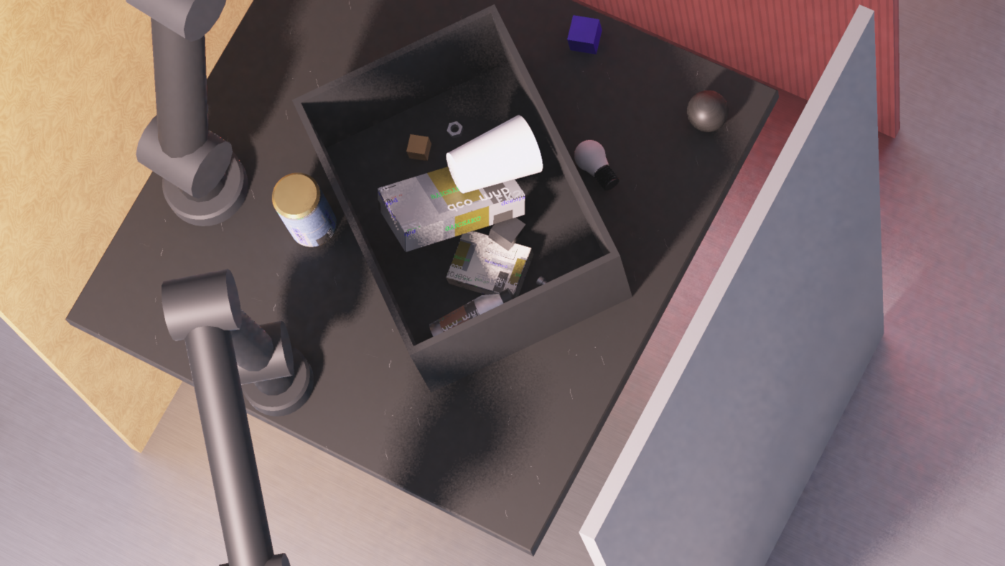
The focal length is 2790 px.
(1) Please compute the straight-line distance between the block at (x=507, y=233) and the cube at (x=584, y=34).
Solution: 31 cm.
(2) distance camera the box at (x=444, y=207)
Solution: 370 cm.
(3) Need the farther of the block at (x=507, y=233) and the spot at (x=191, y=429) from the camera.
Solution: The spot at (x=191, y=429).
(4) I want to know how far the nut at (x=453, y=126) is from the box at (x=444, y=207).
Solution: 20 cm.
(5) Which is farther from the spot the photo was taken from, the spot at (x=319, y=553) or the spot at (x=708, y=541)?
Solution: The spot at (x=319, y=553).
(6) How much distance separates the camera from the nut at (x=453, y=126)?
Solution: 387 cm.
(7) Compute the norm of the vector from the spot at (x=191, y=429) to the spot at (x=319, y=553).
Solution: 32 cm.
